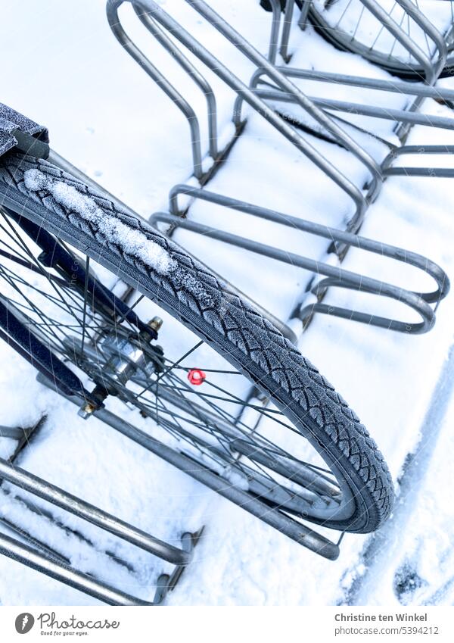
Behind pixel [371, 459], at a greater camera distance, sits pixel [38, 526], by 0.3 m.
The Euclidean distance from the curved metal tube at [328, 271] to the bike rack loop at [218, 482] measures 0.3 m.
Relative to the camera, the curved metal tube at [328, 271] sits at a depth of 1.3 m.
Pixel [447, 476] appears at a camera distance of 1.4 m.
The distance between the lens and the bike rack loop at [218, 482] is 1.2 m.
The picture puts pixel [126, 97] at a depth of 1.5 m.
